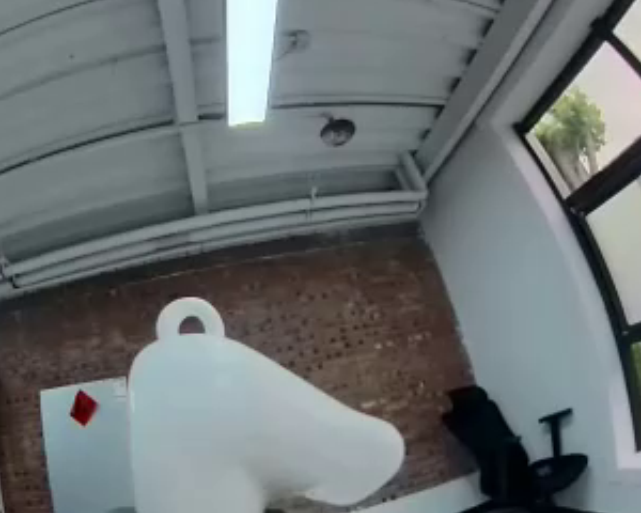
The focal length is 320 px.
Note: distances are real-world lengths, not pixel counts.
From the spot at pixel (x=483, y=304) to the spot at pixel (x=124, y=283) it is 2.73 meters.
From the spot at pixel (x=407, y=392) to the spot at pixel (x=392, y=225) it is 1.41 meters.
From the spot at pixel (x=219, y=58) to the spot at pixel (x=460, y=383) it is 2.70 meters.
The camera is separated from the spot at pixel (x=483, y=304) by 2.46 meters.
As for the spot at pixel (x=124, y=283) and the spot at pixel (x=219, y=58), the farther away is the spot at pixel (x=124, y=283).
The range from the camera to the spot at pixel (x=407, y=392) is 2.33 meters.
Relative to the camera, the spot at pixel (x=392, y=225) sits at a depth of 3.00 meters.
